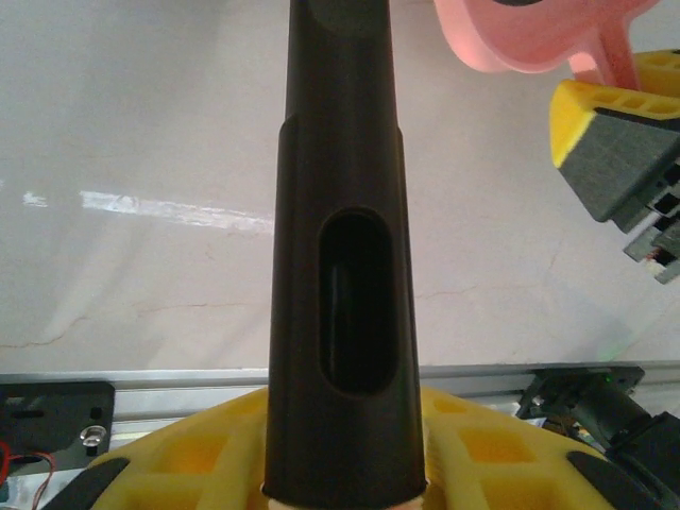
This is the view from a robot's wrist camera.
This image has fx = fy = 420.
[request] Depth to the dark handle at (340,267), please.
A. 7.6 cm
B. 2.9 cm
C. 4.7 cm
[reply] A
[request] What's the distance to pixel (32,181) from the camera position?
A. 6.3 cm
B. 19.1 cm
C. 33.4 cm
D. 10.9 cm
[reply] B
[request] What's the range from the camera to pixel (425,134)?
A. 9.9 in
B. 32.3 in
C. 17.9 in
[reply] A
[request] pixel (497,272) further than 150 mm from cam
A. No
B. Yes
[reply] B
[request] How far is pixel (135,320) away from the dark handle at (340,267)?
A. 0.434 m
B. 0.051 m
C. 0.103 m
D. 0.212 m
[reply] D
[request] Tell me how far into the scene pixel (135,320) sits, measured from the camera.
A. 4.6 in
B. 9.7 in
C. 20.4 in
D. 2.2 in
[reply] B
